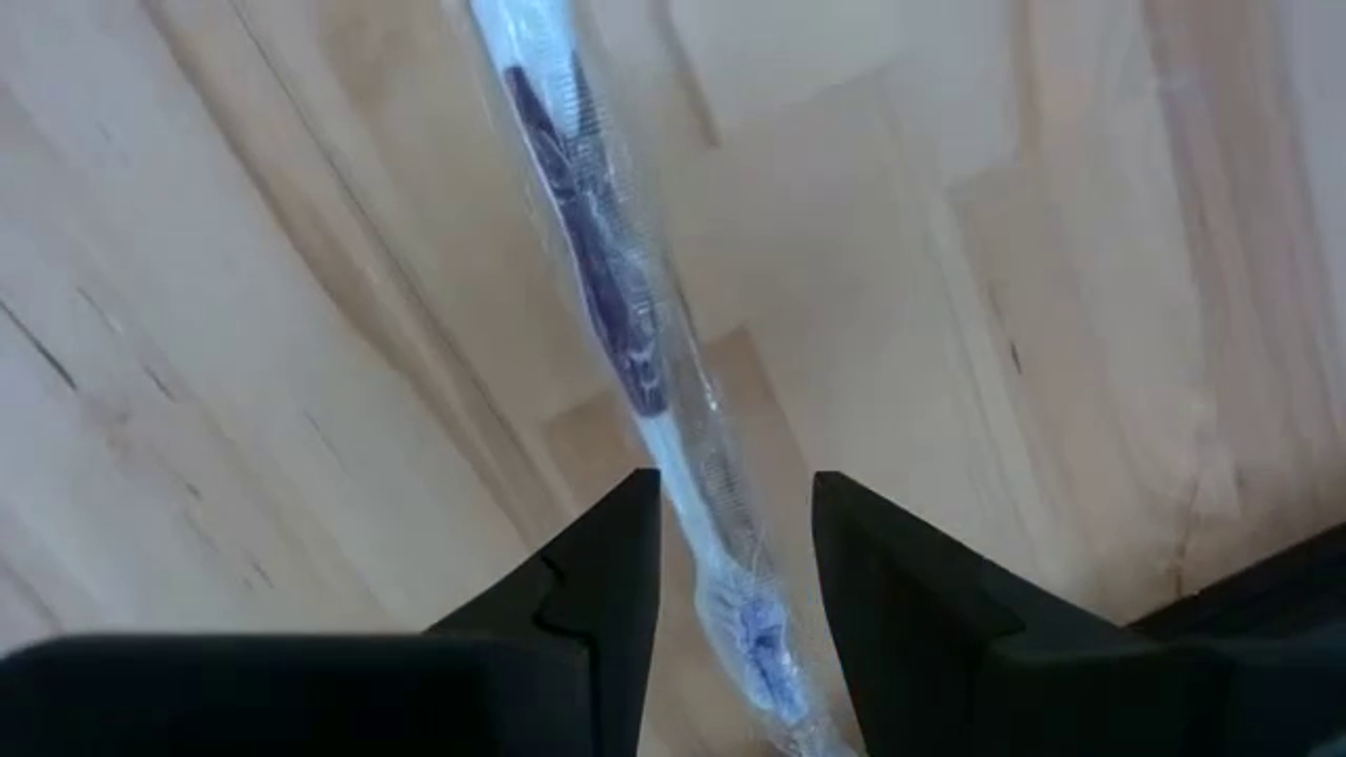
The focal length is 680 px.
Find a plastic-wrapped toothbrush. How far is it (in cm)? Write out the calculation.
Location: (562, 118)
Opposite edges: (625, 390), (698, 363)
Span in the image = √((698 − 625)² + (390 − 363)²) = 78 px
True span ≈ 1.4 cm
Depth = focal length × true span / span in the image = 680 × 1.4 / 78 = 12.2 cm
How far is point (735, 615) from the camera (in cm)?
14.3
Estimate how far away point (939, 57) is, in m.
0.118
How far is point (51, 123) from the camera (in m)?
0.104
